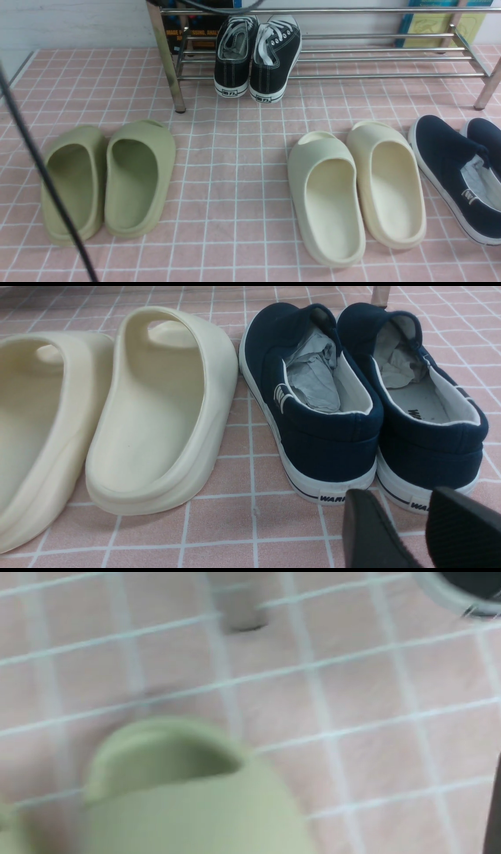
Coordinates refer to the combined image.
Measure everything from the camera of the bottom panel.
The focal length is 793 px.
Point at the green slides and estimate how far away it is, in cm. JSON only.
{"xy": [169, 825], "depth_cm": 36.7}
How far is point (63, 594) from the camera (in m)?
0.46
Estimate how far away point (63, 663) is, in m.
0.45
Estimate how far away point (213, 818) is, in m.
0.37
